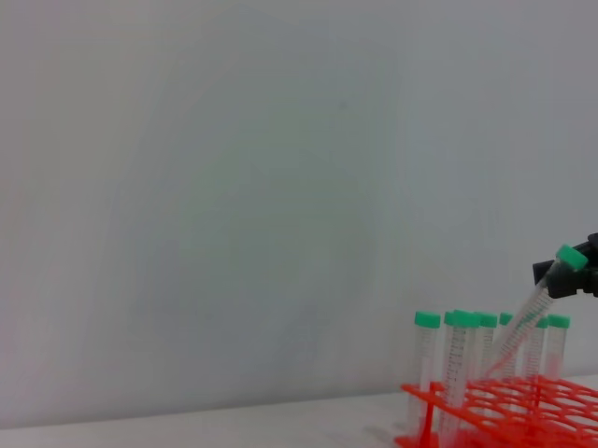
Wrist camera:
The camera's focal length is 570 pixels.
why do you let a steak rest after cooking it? resting helps the meat hold onto its juices when you cut it.
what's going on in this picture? a black gripper at the right edge is holding a tilted clear tube with a green cap over a red rack, with more capped tubes standing in the rack and a plain pale wall behind.
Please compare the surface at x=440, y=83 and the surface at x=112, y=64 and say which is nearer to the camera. surface at x=112, y=64
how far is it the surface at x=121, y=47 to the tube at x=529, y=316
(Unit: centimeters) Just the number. 41.6
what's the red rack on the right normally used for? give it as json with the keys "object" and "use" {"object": "red rack", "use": "holding test tubes upright"}
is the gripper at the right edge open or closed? it looks closed around something it's holding.
